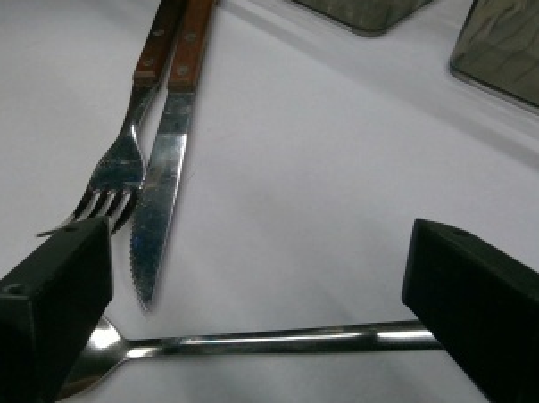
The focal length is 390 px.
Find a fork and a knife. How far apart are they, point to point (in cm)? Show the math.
Fork: at (115, 182), depth ≈ 15.7 cm
Knife: at (154, 205), depth ≈ 14.8 cm
Gap in the image plane ≈ 2.0 cm
Depth gap = 15.7 − 14.8 = 0.9 cm
Distance = √(gap in the image plane² + depth gap²) = √(2.0² + 0.9²) = 2.2 cm
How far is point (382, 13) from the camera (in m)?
0.195
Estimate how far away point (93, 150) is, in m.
0.174
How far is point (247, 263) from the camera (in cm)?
13.3
